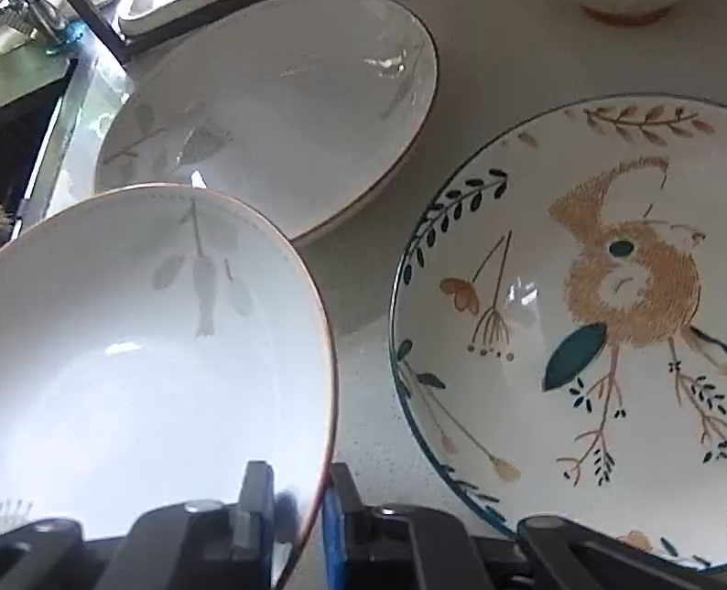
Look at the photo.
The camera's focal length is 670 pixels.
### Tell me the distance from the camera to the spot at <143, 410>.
7.5 in

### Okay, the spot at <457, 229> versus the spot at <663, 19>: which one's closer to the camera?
the spot at <457, 229>

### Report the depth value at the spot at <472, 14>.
14.0 in

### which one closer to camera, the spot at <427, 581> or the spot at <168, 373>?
the spot at <427, 581>

